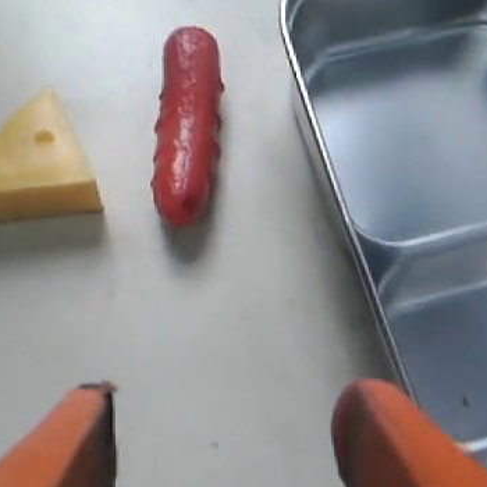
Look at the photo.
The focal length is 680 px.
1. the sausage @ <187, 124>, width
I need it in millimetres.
30
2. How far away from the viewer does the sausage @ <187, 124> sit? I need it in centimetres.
30.3
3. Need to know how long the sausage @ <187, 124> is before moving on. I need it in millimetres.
97
